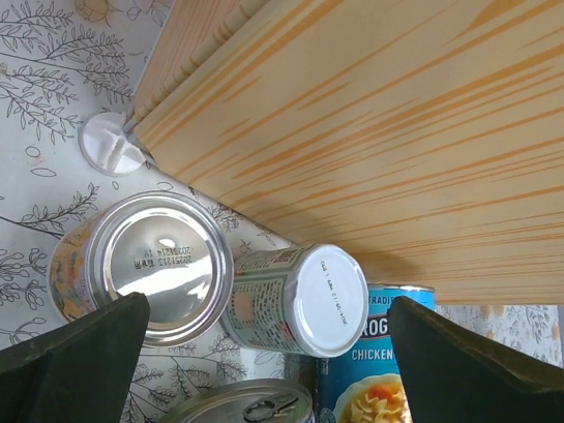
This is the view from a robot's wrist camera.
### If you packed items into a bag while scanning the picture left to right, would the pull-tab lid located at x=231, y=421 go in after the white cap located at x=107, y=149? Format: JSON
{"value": "yes"}

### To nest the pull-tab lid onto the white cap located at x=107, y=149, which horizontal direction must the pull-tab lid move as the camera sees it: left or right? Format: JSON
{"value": "left"}

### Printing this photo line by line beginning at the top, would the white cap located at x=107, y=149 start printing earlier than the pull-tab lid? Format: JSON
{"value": "yes"}

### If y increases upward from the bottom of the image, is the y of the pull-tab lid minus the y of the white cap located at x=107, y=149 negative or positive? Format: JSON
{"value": "negative"}

